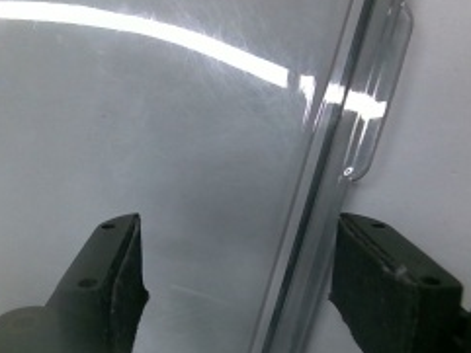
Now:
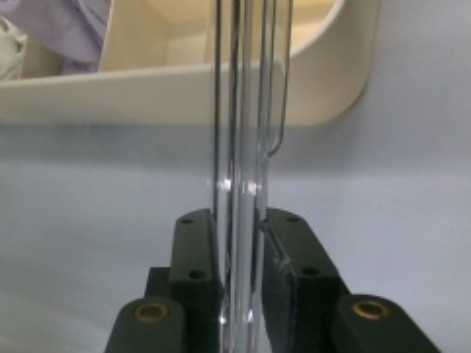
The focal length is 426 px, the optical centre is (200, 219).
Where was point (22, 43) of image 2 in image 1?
out of view
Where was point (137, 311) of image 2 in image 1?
on the gripper
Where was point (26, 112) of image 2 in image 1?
out of view
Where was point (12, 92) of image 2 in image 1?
out of view
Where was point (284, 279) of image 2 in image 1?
on the gripper
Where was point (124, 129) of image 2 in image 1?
out of view
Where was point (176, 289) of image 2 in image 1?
on the gripper
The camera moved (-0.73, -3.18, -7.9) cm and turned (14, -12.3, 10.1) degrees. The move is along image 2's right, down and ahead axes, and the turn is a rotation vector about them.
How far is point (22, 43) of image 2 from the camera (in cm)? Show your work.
Match in image 1: out of view, so can't triangulate
Depth: about 23.4 cm
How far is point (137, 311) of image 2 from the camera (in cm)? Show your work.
Match in image 1: it moves with the camera, so can't triangulate
Depth: about 7.2 cm
